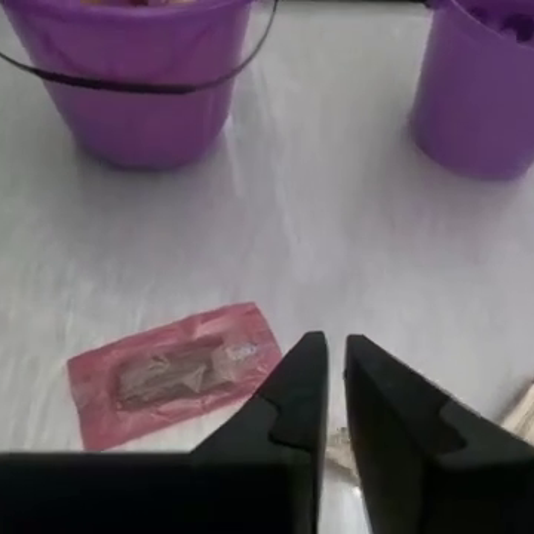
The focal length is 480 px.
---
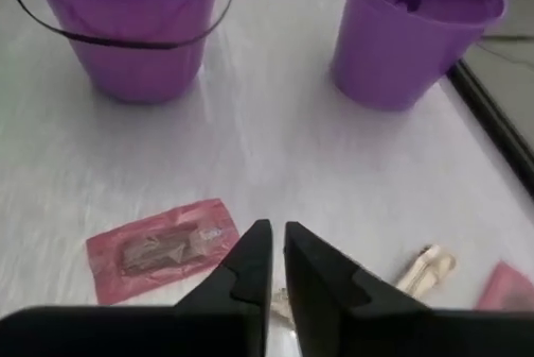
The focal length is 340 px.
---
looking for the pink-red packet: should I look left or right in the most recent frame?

left

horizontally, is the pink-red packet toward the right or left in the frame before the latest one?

left

